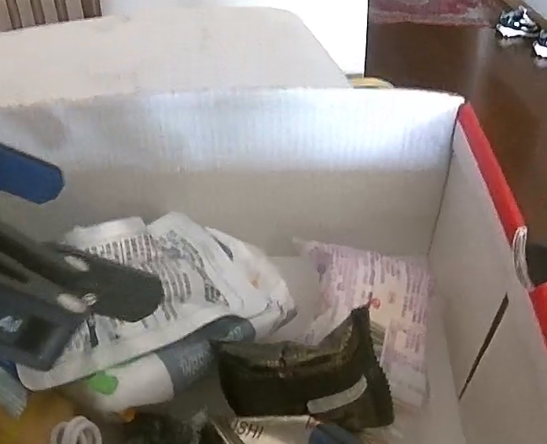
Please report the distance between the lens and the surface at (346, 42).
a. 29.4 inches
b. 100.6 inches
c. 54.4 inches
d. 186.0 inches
c.
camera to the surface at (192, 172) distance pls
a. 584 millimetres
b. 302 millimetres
b.
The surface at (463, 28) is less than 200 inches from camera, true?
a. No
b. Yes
b.
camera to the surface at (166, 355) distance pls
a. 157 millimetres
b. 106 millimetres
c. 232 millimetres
c.
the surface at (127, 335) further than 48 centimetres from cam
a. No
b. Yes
a.
